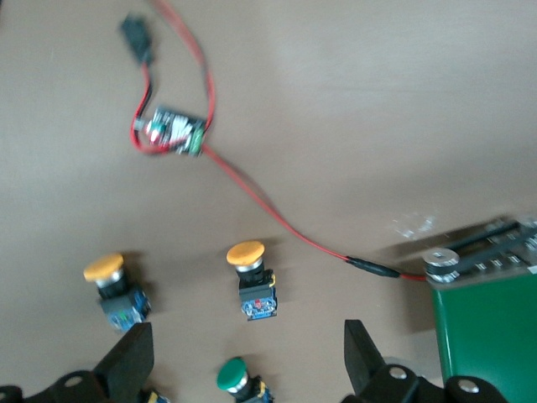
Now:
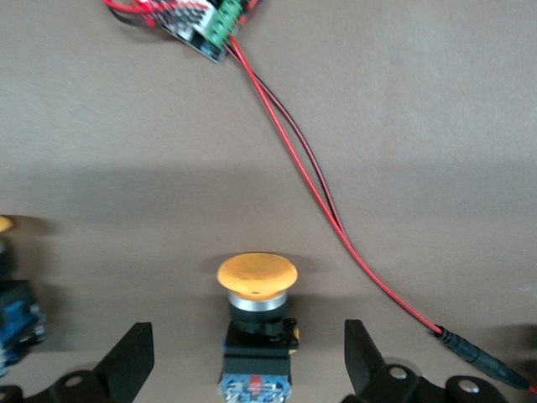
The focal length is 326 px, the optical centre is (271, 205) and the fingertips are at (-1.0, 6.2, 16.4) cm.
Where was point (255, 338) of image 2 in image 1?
[251, 283]
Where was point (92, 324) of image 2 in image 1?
[173, 295]
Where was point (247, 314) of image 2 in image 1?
[244, 273]
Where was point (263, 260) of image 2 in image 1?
[246, 246]
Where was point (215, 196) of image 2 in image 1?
[215, 220]
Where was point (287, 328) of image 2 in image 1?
[267, 275]
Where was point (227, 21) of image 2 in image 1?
[197, 139]
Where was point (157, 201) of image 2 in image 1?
[187, 228]
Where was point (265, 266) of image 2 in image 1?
[247, 248]
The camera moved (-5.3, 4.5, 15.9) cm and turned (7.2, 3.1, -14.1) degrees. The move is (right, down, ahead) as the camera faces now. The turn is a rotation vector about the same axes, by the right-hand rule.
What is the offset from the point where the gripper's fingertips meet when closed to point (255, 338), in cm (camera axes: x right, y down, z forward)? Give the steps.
Same point in image 1: (251, 283)
Lens distortion: small
Without the rotation = (251, 283) rotated by (-7.2, -3.1, 14.1) degrees = (208, 318)
Parallax in x = 208 - 255 = -47 px
Pixels from centre = 208 - 271 = -63 px
Depth = (focal length * move right - pixels from centre * move ahead) / parallax = (326 * (-5.3) - (-63) * 15.9) / (-47) = (-1727.8 - (-1001.7)) / (-47) = -726.1 / (-47) = 15.4 cm
Right of the camera = (x - centre x) * depth / focal length = (255 - 271) * 15.4 / 326 = -0.8 cm
Down from the camera = (y - centre y) * depth / focal length = (338 - 205) * 15.4 / 326 = 6.3 cm
Offset = (right, down, depth) - fingertips = (-0.8, 6.3, 15.4) - (-1.0, 6.2, 16.4) = (0.2, 0.1, -1.0) cm
If I closed now, would that point be between the fingertips? yes
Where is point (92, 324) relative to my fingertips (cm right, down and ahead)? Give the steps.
Same point in image 1: (173, 295)
Lens distortion: small
Without the rotation = (173, 295) rotated by (-7.2, -3.1, 14.1) degrees = (124, 312)
Parallax in x = 124 - 92 = 32 px
Pixels from centre = 124 - 271 = -147 px
Depth = (focal length * move right - pixels from centre * move ahead) / parallax = (326 * (-5.3) - (-147) * 15.9) / 32 = (-1727.8 - (-2337.3)) / 32 = 609.5 / 32 = 19.0 cm
Right of the camera: about -10.5 cm
Down from the camera: about 7.1 cm
Offset = (right, down, depth) - fingertips = (-10.5, 7.1, 19.0) - (-1.0, 6.2, 16.4) = (-9.5, 0.9, 2.6) cm
If I closed now, would that point be between the fingertips? no
